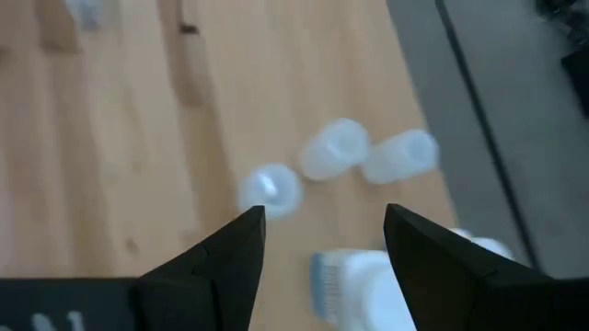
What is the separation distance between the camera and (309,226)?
234 millimetres

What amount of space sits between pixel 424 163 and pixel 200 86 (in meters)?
0.294

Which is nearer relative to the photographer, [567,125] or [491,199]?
[491,199]

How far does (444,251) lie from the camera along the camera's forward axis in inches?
2.73

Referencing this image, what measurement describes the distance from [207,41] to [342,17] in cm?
13.4

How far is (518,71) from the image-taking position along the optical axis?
2.010 m

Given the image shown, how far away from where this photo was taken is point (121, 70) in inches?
14.09

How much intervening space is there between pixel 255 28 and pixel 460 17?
7.338ft

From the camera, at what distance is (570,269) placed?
5.636 feet

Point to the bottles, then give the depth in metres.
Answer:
(335, 151), 0.188 metres

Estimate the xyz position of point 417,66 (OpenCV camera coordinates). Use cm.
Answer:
(71.9, -59.4, 175.1)

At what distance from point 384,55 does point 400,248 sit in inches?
9.86

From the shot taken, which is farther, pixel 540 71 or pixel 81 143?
pixel 540 71

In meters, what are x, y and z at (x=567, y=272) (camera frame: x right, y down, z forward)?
(1.566, 0.606, 1.703)

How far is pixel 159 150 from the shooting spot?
0.352 meters

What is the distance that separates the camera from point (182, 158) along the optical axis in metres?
0.358

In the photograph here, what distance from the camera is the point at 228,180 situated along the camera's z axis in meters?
0.369

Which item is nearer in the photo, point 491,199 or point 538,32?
point 491,199
